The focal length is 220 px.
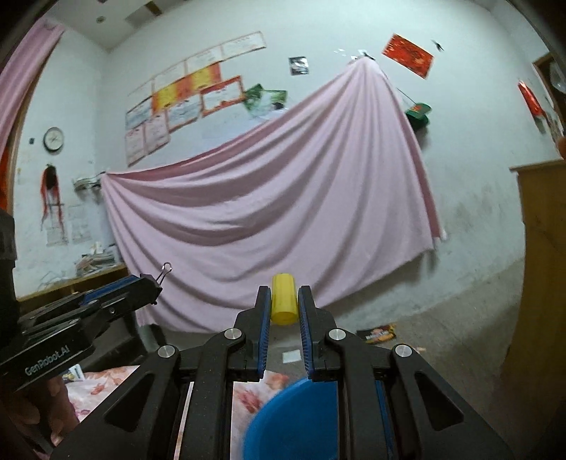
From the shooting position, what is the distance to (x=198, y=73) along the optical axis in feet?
3.468

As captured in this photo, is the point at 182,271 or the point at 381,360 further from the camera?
the point at 182,271

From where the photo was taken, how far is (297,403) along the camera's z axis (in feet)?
0.909

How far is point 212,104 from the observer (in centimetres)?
106.7

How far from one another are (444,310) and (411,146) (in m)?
0.909

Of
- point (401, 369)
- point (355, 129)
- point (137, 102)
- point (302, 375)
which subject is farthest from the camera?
point (137, 102)

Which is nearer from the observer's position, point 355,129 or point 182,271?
point 355,129

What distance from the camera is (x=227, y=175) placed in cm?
103.5

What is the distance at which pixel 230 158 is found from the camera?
1029 millimetres

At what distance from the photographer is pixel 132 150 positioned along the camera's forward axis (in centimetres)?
116.1

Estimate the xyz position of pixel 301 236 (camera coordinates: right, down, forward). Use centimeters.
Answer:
(9.9, 0.3, 102.1)

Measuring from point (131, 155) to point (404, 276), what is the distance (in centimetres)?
185.5

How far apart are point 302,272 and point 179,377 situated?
0.964m

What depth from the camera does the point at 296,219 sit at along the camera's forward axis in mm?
1018

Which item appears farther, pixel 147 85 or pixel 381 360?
pixel 147 85

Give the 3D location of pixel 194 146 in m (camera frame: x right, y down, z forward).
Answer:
(-0.491, -0.509, 1.101)

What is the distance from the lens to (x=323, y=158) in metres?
0.979

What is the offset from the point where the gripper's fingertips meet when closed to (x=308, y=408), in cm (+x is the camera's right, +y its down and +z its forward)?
(4.5, 25.2, 14.8)

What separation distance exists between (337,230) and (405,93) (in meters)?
0.925

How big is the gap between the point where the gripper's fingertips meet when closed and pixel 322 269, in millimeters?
880

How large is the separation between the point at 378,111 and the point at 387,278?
34.08 inches

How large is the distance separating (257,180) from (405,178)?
2.362ft

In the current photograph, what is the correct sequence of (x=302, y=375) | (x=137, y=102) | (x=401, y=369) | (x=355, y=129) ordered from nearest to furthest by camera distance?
(x=401, y=369)
(x=302, y=375)
(x=355, y=129)
(x=137, y=102)

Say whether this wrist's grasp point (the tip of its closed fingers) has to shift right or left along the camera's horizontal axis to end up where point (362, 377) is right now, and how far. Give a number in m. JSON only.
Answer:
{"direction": "right", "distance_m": 0.025}

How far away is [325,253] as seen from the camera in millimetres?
984

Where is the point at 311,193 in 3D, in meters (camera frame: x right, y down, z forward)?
(0.143, -0.198, 1.002)

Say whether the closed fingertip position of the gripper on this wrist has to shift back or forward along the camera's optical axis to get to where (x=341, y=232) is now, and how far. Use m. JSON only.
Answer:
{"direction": "forward", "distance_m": 0.842}
